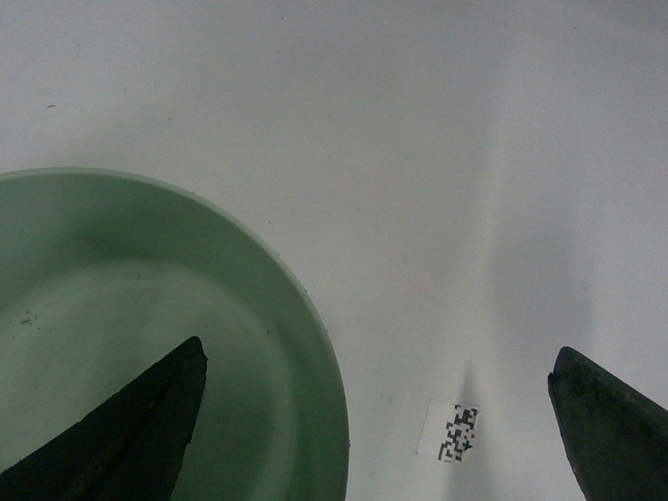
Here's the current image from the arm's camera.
[request] distance from camera to the bare tabletop at pixel (418,157)?
[a] 15.9 centimeters
[b] 67.4 centimeters
[c] 32.7 centimeters
[d] 7.7 centimeters
[reply] [a] 15.9 centimeters
[request] distance from camera to the small printed code tag at pixel (456,431)?
[a] 3.4 centimeters
[b] 6.7 centimeters
[c] 26.8 centimeters
[d] 13.4 centimeters
[reply] [d] 13.4 centimeters
[request] distance from camera to the green bowl at pixel (114,334)?
[a] 22.8 centimeters
[b] 12.7 centimeters
[reply] [b] 12.7 centimeters
[request] distance from camera to the surface at (518,307)?
[a] 14.8 centimeters
[b] 8.3 centimeters
[c] 4.6 centimeters
[reply] [a] 14.8 centimeters
[request] distance from camera to the surface at (401,160)?
[a] 8.9 centimeters
[b] 5.1 centimeters
[c] 15.7 centimeters
[d] 27.6 centimeters
[reply] [c] 15.7 centimeters
